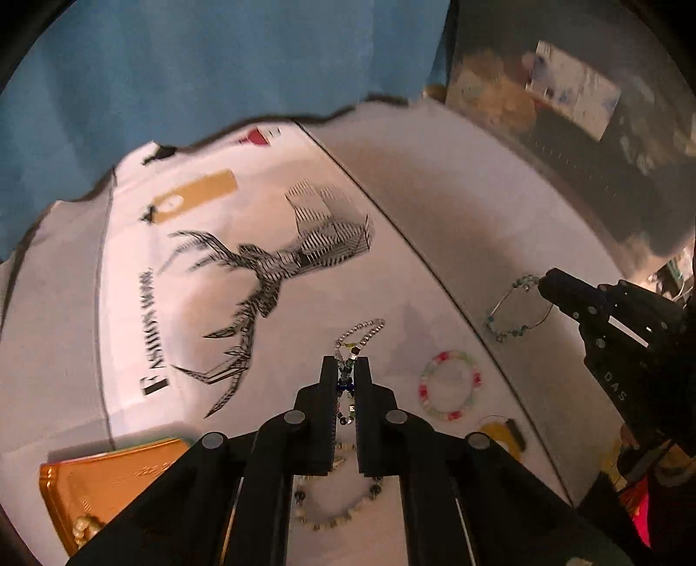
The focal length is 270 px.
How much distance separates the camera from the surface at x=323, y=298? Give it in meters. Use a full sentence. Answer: The camera sees the surface at x=323, y=298 at a depth of 0.214 m.
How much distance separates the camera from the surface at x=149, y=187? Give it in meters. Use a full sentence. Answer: The camera sees the surface at x=149, y=187 at a depth of 0.279 m.
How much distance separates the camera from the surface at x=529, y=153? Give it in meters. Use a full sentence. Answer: The camera sees the surface at x=529, y=153 at a depth of 0.366 m.
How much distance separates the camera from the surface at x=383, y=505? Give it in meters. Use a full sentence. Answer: The camera sees the surface at x=383, y=505 at a depth of 0.139 m.
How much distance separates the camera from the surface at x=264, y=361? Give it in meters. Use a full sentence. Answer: The camera sees the surface at x=264, y=361 at a depth of 0.185 m.
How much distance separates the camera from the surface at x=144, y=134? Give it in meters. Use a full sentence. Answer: The camera sees the surface at x=144, y=134 at a depth of 0.282 m.
